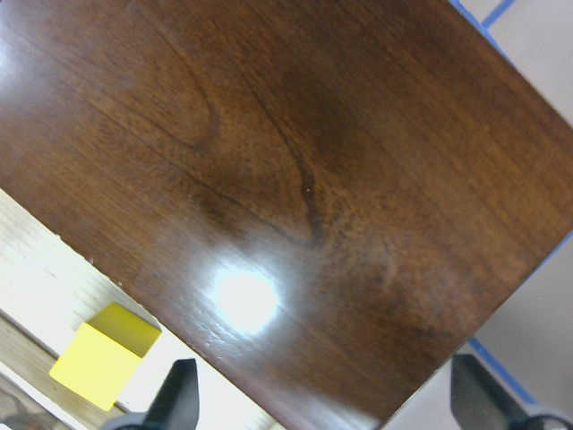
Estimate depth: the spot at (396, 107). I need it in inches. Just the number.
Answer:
9.8
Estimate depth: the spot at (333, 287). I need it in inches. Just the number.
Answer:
10.2
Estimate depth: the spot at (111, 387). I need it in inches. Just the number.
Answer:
11.7
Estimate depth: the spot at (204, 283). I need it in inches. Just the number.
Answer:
10.0
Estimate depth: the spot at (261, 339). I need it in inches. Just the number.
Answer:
10.2
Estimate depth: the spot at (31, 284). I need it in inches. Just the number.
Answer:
13.4
